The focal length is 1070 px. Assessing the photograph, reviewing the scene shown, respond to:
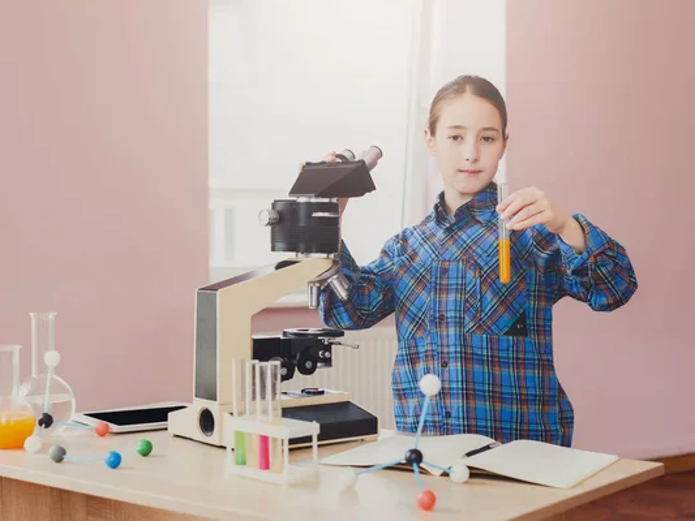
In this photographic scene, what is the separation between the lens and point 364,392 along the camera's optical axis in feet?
13.9

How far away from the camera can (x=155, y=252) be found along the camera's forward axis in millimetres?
3533

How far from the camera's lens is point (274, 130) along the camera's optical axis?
4.20 meters

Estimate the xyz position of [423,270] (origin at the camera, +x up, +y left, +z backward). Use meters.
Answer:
(-0.02, -0.16, -2.32)

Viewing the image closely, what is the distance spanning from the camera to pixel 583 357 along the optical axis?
4860mm

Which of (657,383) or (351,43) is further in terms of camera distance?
(657,383)

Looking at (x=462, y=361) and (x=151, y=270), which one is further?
(x=151, y=270)

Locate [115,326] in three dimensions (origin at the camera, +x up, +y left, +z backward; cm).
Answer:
(-21, 75, -344)

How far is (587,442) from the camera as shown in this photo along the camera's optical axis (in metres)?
4.90

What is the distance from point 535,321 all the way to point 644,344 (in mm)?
3027

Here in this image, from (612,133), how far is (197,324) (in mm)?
3454

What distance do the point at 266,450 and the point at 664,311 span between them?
3941mm

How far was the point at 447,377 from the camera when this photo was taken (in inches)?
88.5

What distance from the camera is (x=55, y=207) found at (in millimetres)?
3287

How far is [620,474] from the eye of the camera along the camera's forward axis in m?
1.60

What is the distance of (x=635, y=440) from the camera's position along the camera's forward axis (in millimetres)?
5075

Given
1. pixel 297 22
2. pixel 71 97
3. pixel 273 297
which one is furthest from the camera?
pixel 297 22

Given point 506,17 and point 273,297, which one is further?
point 506,17

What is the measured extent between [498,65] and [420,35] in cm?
36

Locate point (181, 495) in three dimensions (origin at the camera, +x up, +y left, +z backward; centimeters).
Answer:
(-32, 23, -146)

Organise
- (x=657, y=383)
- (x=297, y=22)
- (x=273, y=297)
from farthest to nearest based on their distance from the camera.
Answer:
(x=657, y=383) → (x=297, y=22) → (x=273, y=297)

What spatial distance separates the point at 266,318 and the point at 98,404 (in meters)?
0.84

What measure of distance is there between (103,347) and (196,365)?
1612 millimetres
